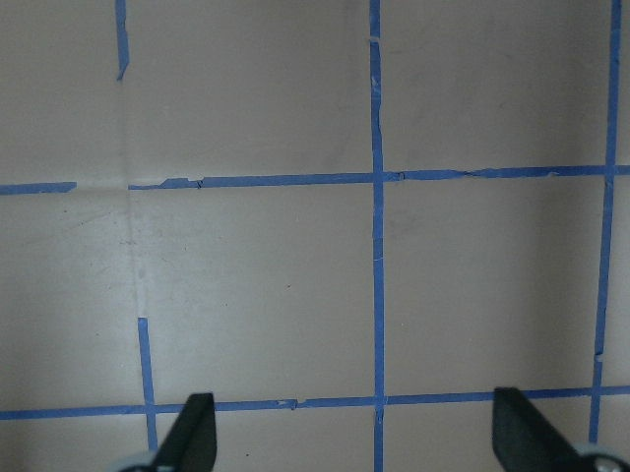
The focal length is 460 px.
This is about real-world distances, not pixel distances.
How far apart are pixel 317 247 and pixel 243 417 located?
0.671 feet

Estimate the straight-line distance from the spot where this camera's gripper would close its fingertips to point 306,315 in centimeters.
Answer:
32.4

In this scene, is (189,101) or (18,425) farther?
(18,425)

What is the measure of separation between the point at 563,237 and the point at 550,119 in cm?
12.2

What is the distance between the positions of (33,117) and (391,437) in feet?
1.631

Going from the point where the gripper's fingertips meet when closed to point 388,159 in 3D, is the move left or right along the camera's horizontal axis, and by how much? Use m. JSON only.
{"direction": "right", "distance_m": 0.060}

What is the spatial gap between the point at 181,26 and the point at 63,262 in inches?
10.39

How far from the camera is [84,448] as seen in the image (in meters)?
0.500

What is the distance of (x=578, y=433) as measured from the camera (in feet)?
1.674

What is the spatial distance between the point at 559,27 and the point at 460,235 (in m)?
0.223

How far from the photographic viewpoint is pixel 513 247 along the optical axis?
476mm

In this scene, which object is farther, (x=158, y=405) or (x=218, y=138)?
(x=158, y=405)

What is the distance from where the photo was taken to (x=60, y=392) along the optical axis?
489 millimetres

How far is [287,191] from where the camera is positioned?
1.516ft

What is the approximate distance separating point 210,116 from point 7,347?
0.325 meters

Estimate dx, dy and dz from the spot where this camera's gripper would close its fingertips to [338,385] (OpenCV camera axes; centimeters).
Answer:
(1.1, 10.5, 33.5)

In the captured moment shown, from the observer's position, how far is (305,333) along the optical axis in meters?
0.486

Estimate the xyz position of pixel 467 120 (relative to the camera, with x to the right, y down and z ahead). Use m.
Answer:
(0.149, -0.115, 0.455)

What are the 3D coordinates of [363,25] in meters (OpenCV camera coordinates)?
(0.045, -0.203, 0.439)

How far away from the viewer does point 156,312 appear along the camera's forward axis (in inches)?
18.83

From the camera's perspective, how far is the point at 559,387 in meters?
0.502

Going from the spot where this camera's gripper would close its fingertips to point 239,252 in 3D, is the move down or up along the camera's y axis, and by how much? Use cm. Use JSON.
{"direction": "up", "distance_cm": 4.1}

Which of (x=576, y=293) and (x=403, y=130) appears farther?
(x=576, y=293)

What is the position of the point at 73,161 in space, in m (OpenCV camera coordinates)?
(-0.242, -0.074, 0.453)

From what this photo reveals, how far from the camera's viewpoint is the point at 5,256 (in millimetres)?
466
